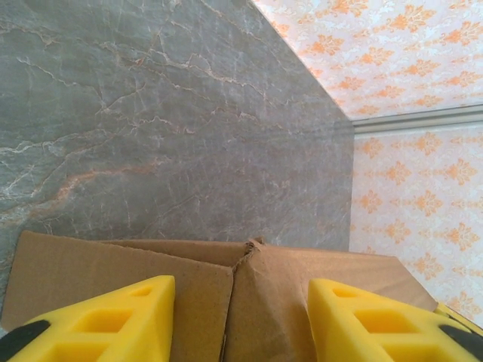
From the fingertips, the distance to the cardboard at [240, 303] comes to 0.6 cm.
